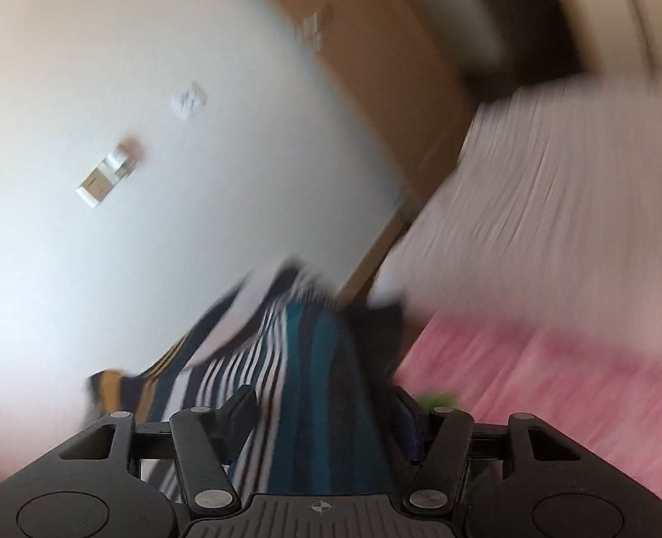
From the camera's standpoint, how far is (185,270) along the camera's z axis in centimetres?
122.4

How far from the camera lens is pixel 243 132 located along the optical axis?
131.2 centimetres

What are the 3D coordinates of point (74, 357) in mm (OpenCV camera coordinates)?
(-865, 279, 978)

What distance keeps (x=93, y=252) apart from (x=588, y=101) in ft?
4.570

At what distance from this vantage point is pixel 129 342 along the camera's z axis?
1105 mm

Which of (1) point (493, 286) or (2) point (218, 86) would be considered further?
(2) point (218, 86)

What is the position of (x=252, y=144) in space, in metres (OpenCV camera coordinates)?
(-0.302, -0.490, 1.342)

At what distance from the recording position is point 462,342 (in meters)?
0.521

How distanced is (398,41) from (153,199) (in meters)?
1.502

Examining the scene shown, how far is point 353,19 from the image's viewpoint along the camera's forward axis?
1.479 m

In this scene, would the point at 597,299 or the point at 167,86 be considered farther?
the point at 167,86

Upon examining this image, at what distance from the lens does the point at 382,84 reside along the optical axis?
1646mm

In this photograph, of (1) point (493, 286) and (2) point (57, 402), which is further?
(2) point (57, 402)

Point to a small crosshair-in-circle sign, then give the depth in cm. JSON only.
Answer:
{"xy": [320, 507], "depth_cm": 5.2}

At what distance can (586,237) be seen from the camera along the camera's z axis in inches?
14.37

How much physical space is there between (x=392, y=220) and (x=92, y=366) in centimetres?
154.1

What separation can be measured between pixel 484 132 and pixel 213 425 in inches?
29.19

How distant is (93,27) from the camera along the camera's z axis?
2.776 feet
